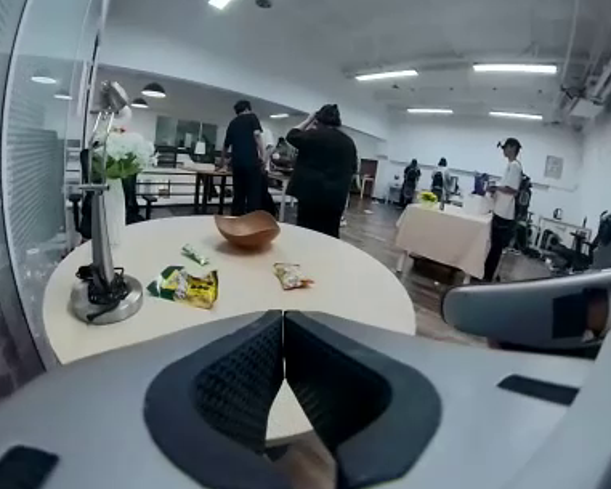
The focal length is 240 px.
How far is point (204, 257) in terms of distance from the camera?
0.690 m

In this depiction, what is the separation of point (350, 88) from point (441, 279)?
4.640 m

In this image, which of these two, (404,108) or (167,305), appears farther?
(404,108)

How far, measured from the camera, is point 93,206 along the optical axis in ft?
1.143

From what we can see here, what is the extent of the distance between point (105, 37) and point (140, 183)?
2248 mm

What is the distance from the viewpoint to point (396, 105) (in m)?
5.200

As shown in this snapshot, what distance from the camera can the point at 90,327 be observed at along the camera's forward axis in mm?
342

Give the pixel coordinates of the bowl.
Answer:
(247, 230)

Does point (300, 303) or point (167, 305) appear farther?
point (300, 303)

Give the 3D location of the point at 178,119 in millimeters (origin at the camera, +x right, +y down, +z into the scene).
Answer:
(-2368, -2284, 3734)

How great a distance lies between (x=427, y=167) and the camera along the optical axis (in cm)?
542.3

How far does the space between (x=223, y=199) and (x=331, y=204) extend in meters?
2.231

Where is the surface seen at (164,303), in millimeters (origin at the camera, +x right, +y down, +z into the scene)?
(-296, 137, 472)

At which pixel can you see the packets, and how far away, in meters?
(188, 286), 0.516 meters

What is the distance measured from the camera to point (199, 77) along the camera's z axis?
2.952m

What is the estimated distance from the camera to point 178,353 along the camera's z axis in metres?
0.070

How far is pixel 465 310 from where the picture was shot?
0.110 m

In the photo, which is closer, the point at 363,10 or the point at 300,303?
the point at 300,303

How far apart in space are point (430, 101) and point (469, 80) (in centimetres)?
112.6
